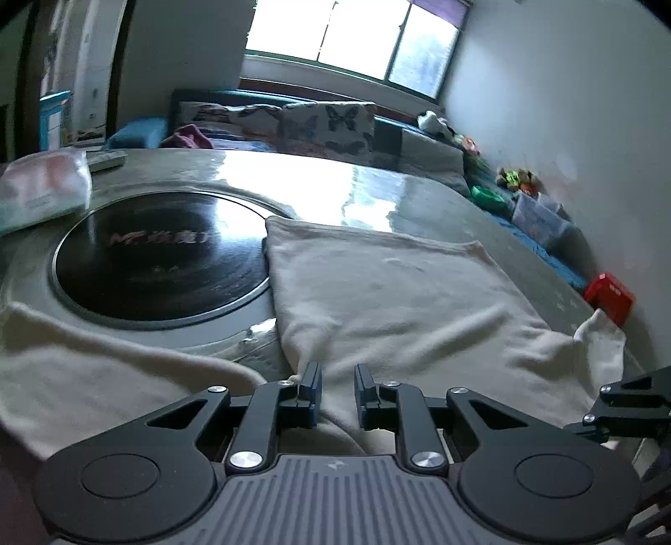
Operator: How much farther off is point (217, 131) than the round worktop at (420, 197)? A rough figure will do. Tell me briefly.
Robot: That's about 36 inches.
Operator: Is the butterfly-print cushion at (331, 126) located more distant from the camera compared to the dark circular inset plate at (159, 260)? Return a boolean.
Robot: True
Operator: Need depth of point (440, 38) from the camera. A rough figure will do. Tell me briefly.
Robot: Somewhere near 90 inches.
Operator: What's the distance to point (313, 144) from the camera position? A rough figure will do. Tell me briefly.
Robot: 69 inches or so.
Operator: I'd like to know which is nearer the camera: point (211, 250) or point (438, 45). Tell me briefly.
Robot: Point (211, 250), I think.
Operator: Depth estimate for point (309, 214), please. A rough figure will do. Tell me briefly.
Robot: Approximately 15 inches.
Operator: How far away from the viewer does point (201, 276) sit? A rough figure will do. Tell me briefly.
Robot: It's 9 inches away.
